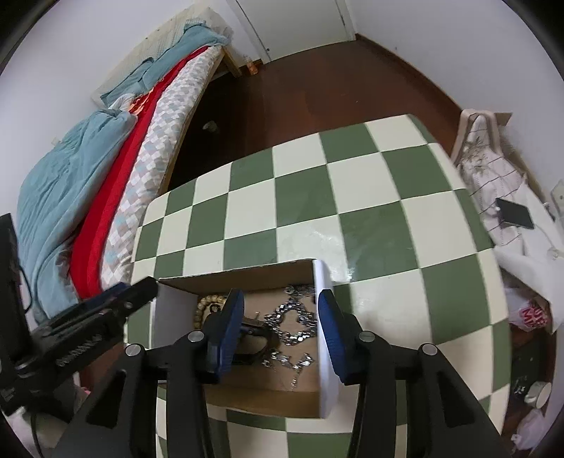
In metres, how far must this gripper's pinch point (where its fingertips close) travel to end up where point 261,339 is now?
0.111

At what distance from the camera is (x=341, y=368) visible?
0.063m

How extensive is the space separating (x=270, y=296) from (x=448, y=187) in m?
0.246

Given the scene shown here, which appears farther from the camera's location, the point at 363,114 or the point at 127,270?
the point at 363,114

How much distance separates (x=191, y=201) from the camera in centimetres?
34.6

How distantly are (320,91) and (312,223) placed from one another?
3.921ft

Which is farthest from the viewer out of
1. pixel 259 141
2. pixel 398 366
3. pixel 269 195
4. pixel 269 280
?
pixel 259 141

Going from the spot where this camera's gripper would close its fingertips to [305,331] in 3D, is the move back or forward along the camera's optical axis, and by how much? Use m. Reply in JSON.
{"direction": "forward", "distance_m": 0.070}

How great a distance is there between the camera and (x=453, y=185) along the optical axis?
0.638ft

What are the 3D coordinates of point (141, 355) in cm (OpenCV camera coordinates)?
(-5.2, 4.3, 6.0)

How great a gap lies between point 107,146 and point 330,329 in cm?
83.5

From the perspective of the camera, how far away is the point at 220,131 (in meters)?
1.232

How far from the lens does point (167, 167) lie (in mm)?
552

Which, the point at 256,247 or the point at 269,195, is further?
the point at 269,195

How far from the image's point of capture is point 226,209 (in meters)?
0.305

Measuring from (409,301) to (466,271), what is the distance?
73 millimetres

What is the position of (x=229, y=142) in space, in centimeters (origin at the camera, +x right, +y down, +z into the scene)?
(-29.2, -55.3, 113.4)

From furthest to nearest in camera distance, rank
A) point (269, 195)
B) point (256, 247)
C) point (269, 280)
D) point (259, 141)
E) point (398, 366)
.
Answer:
point (259, 141), point (269, 195), point (256, 247), point (269, 280), point (398, 366)

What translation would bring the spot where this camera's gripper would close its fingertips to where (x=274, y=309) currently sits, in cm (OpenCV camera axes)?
(-0.8, 3.7, 9.3)

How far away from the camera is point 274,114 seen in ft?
3.605

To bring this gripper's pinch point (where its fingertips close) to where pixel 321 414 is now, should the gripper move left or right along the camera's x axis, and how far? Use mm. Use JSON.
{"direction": "right", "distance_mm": 26}

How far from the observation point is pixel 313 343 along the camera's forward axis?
7.59 inches

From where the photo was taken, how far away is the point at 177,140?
1.977 feet

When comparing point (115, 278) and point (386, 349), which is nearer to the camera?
point (386, 349)

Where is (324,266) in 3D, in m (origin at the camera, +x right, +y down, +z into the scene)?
(0.033, 0.020, 0.160)

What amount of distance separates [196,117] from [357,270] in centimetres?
181.9

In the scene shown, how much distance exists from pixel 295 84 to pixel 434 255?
1.464 m
